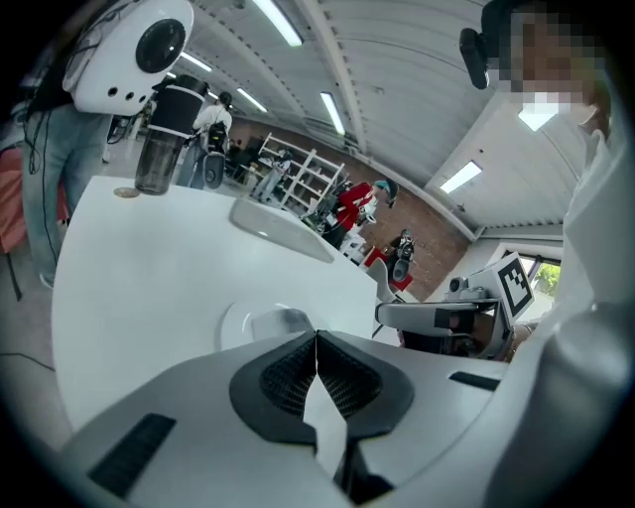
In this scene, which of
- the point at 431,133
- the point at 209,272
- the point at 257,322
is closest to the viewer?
the point at 257,322

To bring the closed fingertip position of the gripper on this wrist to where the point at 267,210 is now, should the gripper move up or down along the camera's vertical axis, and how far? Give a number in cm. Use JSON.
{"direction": "up", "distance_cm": 23.7}

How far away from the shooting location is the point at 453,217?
114.82 inches

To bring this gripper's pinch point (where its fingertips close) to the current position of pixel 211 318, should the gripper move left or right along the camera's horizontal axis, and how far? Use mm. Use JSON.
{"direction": "left", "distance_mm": 122}

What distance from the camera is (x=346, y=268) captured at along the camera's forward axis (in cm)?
59.1

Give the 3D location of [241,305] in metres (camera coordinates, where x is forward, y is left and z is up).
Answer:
(0.174, 0.094, -0.063)

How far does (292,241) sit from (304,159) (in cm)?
455.9

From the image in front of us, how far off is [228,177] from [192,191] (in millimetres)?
4691

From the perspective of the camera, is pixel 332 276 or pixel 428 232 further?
pixel 428 232

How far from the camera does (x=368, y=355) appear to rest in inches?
2.72

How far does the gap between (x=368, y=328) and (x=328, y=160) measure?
15.830ft

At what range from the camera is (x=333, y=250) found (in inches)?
28.19

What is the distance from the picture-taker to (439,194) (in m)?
3.067

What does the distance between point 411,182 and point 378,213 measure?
1200mm

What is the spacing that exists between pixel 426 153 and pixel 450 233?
2245 millimetres

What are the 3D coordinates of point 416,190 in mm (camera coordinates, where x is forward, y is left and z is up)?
(3232, -2538, 1635)

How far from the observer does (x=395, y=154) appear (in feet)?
9.794

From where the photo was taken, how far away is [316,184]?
13.020 ft

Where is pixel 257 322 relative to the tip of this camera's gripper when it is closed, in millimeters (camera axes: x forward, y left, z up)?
(48, 75, -24)

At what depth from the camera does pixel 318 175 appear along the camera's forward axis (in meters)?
3.840

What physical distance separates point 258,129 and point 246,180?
91.91 inches

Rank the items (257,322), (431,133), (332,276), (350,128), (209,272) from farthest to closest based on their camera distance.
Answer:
(350,128), (431,133), (332,276), (209,272), (257,322)

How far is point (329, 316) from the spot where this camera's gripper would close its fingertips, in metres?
0.174

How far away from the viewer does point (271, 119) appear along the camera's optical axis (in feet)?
13.572

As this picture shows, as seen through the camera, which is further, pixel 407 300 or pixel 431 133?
pixel 407 300

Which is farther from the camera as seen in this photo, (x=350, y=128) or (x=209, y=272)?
(x=350, y=128)

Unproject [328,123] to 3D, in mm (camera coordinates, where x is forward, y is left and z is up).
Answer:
(3215, -341, 3490)
